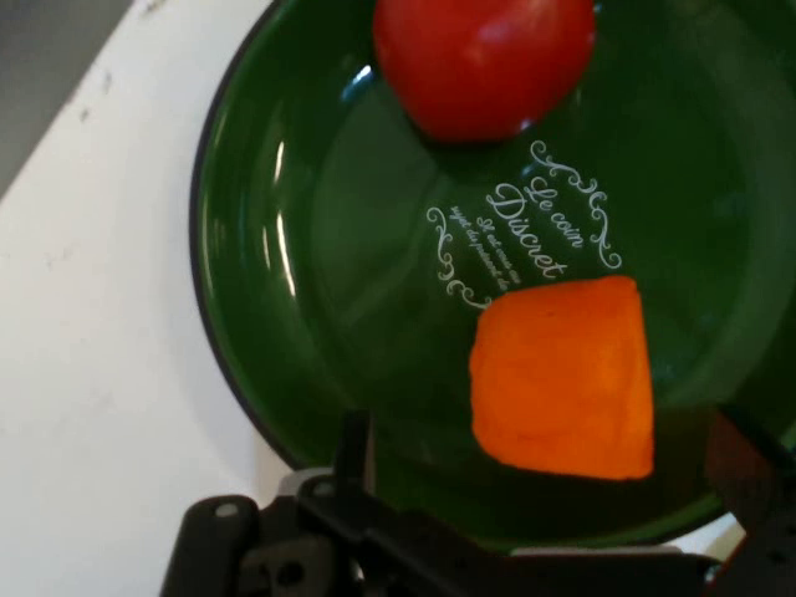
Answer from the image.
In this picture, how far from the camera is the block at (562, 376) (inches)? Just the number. 8.2
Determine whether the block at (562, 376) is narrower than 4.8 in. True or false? true
